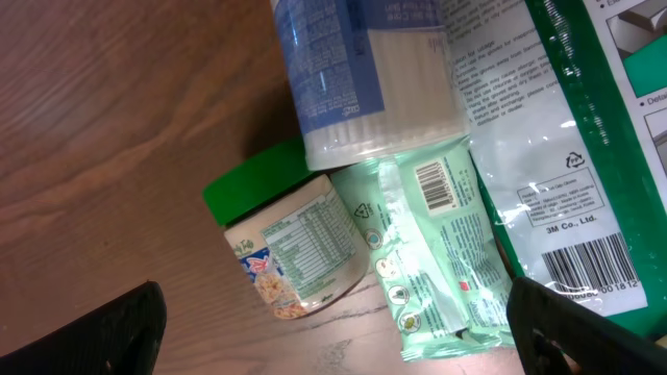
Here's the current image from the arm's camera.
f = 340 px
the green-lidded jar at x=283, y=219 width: 6.1 centimetres.
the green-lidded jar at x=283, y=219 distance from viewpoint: 16.4 centimetres.
